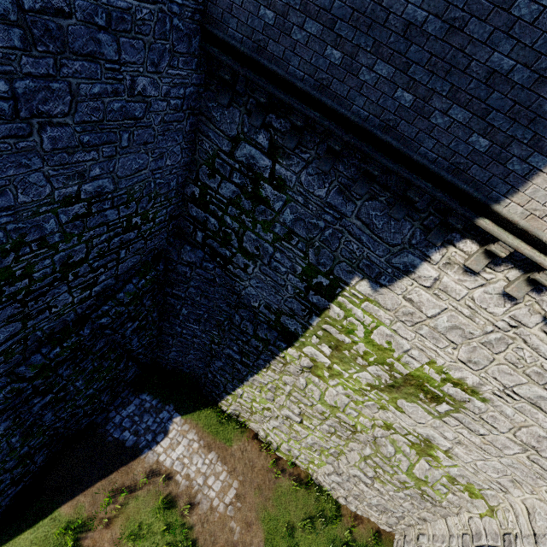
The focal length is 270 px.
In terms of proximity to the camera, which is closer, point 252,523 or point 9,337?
point 9,337

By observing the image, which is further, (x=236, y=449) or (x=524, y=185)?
(x=236, y=449)

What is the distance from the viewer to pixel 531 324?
624cm

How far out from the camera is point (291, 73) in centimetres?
545

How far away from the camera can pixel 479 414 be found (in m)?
8.13

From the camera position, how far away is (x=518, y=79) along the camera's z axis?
13.6 feet

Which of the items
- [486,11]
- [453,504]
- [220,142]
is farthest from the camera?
[453,504]

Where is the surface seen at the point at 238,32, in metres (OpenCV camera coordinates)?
(-0.70, -4.87, 5.52)

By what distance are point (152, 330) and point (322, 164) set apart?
9466 mm

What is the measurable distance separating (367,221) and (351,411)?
25.1ft

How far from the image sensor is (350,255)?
7449 millimetres

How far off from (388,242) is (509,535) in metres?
10.8

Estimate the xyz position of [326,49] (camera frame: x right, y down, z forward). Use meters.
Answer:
(0.98, -4.10, 5.01)

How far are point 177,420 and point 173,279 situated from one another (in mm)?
6523

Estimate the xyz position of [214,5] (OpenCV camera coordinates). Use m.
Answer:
(-1.17, -5.36, 5.47)

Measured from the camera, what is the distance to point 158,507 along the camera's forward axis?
10.3 m

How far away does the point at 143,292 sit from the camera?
32.0 ft

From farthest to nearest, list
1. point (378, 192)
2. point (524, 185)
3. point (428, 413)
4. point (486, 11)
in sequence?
point (428, 413) > point (378, 192) > point (524, 185) > point (486, 11)

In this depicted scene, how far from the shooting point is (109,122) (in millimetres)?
5383

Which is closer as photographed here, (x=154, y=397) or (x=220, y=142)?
(x=220, y=142)

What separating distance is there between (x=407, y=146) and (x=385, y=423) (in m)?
9.69

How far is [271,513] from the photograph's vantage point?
1140 centimetres

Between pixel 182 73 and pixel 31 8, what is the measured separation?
3.00 meters
